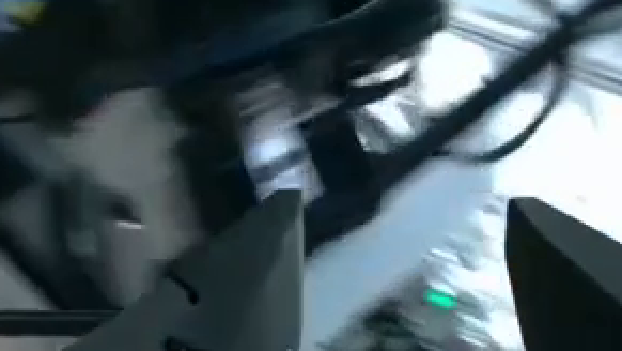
Quick sanity check: pixel column 221, row 304 more than 0.04 m out from the camera? Answer yes or no.
Answer:
yes
What is the range offset of pixel column 576, row 165 behind pixel column 174, row 3?
Answer:
3.367 m
Estimate how far from the lens pixel column 240, row 197 is.
Answer:
0.248 m
If you stretched a string from pixel column 210, row 28 straight to pixel column 234, row 345, how long would it be?
Answer:
0.182 m
How much is the distance from pixel column 360, row 26 to pixel column 174, row 3?
Answer:
0.075 m
